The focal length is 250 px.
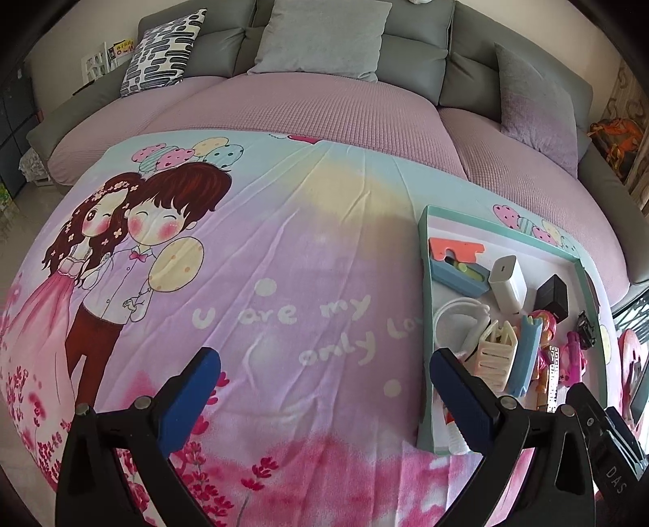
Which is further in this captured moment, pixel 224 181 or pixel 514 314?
pixel 224 181

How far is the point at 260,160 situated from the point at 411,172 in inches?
8.24

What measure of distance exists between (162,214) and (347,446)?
302 mm

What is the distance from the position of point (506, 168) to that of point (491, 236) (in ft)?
1.001

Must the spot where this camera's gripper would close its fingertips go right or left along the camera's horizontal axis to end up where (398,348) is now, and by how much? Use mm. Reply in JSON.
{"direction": "right", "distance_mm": 63}

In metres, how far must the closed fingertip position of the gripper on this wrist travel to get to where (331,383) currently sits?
0.065

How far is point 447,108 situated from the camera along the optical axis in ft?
2.179

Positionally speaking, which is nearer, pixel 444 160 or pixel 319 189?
pixel 319 189

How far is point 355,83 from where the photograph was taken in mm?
536

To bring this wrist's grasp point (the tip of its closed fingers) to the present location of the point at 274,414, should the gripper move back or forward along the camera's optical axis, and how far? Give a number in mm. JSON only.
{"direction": "forward", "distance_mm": 31}

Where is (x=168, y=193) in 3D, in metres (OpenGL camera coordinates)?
(-0.196, 0.109, -0.259)

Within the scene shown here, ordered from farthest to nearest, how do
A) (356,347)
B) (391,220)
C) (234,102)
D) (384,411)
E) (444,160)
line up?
(234,102)
(444,160)
(391,220)
(356,347)
(384,411)

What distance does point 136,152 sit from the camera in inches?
12.27

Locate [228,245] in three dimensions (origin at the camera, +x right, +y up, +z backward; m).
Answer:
(-0.093, 0.033, -0.231)

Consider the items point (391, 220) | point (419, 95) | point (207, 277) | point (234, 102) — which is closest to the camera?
point (207, 277)

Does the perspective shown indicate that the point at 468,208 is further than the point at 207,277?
Yes

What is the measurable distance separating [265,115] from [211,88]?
341 mm

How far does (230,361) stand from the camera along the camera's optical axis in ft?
0.583

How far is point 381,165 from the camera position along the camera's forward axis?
1.030 ft

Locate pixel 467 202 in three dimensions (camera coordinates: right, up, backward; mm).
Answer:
(201, 107, -295)

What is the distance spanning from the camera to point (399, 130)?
1.325 feet

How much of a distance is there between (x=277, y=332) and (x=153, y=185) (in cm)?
27.0

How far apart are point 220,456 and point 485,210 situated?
41.3 cm

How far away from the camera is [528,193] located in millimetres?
367

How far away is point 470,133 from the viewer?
0.497 meters

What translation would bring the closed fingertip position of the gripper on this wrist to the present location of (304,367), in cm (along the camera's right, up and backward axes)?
(-1.4, -3.3, -5.2)

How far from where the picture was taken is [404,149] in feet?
1.240
